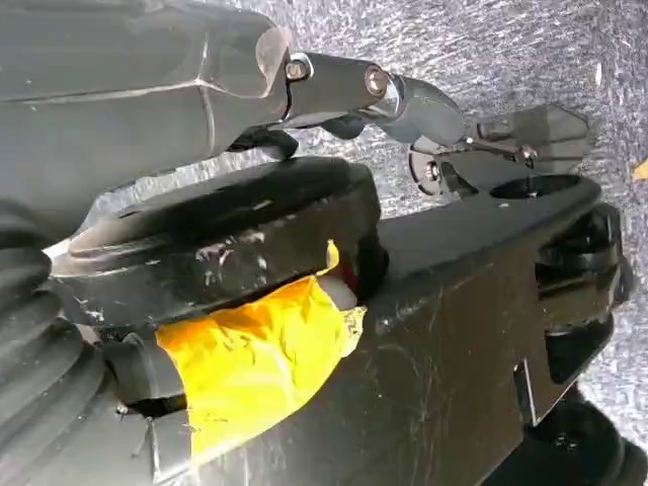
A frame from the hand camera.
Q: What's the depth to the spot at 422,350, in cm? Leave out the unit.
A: 13.6
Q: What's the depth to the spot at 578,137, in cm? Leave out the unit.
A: 49.5
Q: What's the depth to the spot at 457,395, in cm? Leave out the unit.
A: 14.6
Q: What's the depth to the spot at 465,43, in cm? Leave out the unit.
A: 53.3
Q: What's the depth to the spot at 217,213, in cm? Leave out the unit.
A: 11.7
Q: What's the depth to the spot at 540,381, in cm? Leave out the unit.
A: 17.3
